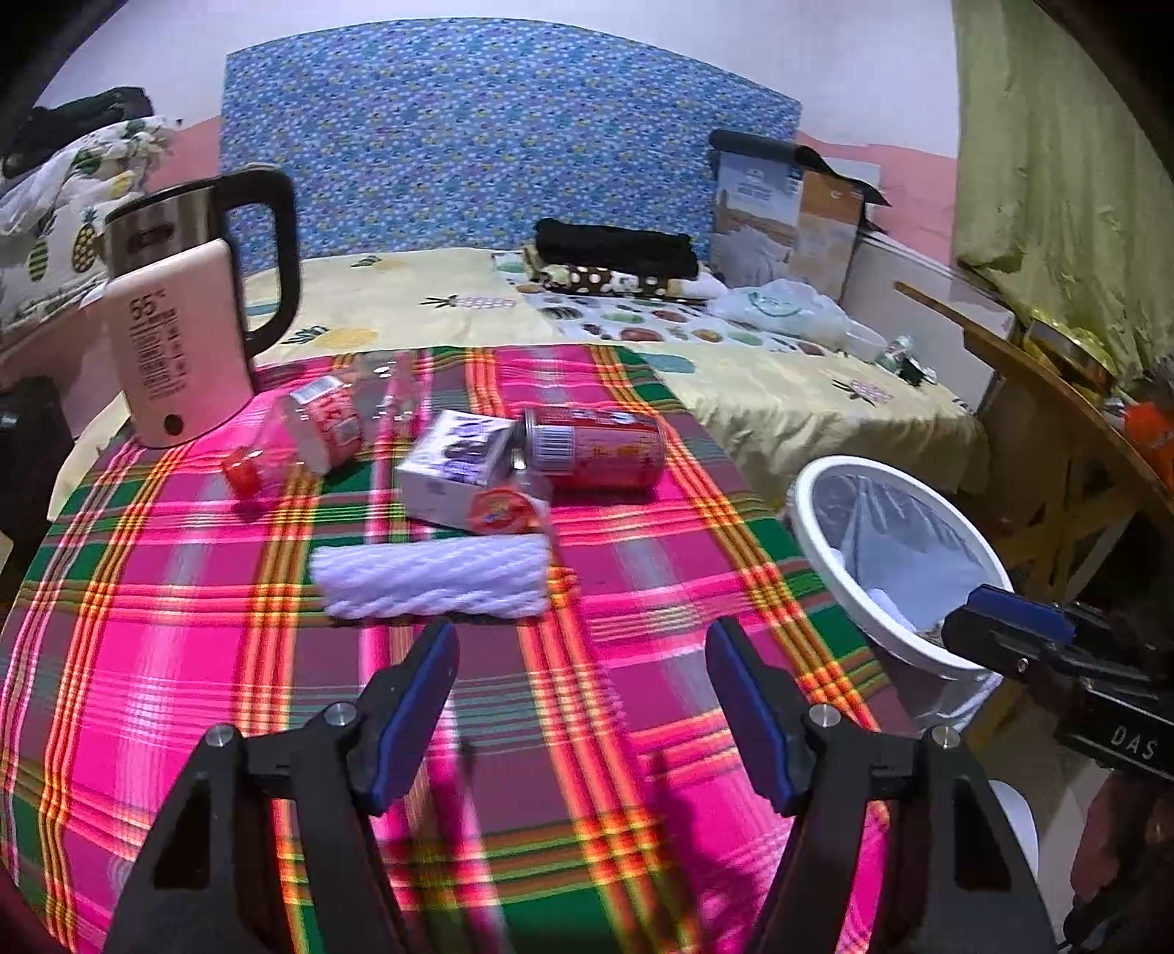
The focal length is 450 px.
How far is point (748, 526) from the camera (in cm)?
28.8
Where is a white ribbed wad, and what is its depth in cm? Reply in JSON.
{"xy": [434, 583], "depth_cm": 19.7}
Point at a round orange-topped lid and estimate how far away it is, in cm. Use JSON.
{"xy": [503, 509], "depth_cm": 22.1}
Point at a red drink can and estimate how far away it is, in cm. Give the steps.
Location: (599, 448)
Endpoints: (529, 450), (664, 450)
Size in pixels = 664 - 529 = 135 px
Actual size ≈ 8.2 cm
Depth = focal length × actual size / size in pixels = 450 × 8.2 / 135 = 27.3 cm
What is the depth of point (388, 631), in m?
0.194
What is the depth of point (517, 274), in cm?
111.1
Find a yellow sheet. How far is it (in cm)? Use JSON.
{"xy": [771, 388], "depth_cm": 70.4}
